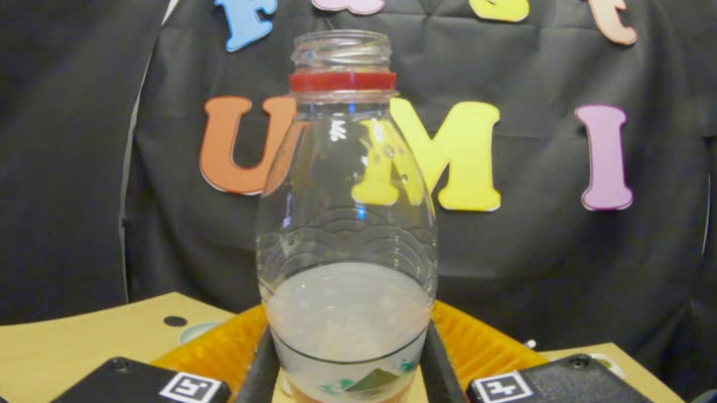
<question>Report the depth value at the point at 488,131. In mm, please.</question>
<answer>The point at 488,131 appears at a camera distance of 716 mm.</answer>
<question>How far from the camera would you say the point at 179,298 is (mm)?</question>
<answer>From the viewpoint of this photo, the point at 179,298 is 728 mm away.</answer>
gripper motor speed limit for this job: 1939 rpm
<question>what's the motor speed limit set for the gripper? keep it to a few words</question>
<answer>1939 rpm</answer>
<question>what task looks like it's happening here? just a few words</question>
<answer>gripping a plastic bottle</answer>
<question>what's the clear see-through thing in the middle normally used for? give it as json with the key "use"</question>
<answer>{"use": "holding drinks"}</answer>
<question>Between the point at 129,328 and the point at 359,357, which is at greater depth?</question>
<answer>Checking the point at 129,328 against the point at 359,357, the farther from the camera turns out to be the point at 129,328.</answer>
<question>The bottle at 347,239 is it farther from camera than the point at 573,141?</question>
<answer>No</answer>
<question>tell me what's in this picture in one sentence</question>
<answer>a clear, open plastic bottle with a red ring at its neck is held between two black gripper fingers, with colorful letters on a black cloth behind it.</answer>
